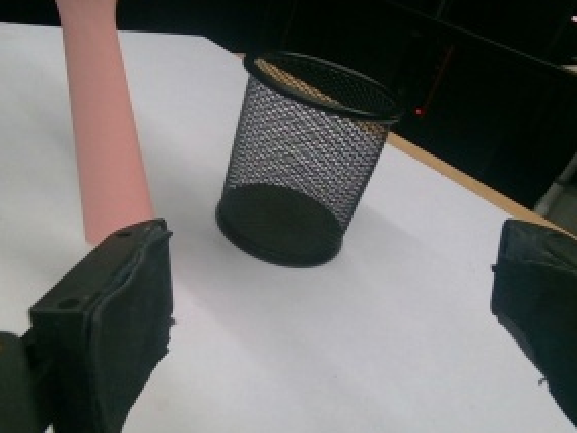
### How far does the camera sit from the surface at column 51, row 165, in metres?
It's 0.273 m away.

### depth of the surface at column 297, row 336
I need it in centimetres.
21.3 cm from the camera.

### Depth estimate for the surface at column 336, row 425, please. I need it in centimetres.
17.8 cm or so.

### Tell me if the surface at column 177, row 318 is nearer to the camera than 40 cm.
Yes.

